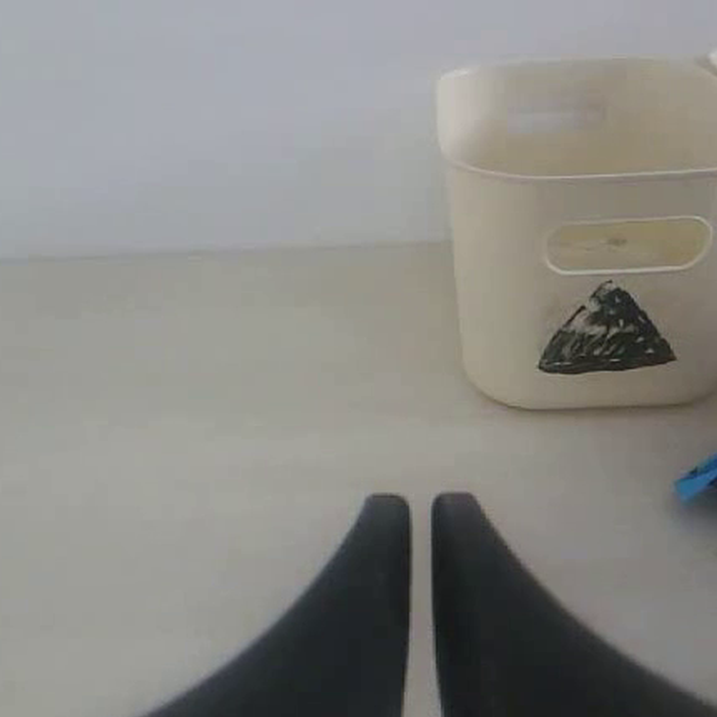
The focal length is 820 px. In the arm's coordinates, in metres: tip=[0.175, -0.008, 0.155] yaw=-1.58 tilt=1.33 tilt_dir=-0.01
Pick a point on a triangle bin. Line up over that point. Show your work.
Triangle bin: at (496, 283)
Spot straight below the gripper: below the image
Error right in the image ≈ 0.034 m
Error up in the image ≈ 0.287 m
Image right, in the arm's axes = (cos(yaw), sin(yaw)) = (cos(-1.58), sin(-1.58)) = (-0.009, -1.000)
Image up, in the arm's axes = (-sin(yaw), cos(yaw)) = (1.000, -0.009)
Move = error right × image right + error up × image up = 0.034 × (-0.009, -1.000) + 0.287 × (1.000, -0.009) = (0.287, -0.037) m
Goal = tip + move = (0.175, -0.008) + (0.287, -0.037) = (0.462, -0.045) m
Length of the move = √(0.287² + (-0.037)²) = 0.289 m
Lined up before the move (within 0.02 m)? 0.289 ≥ 0.02, so no
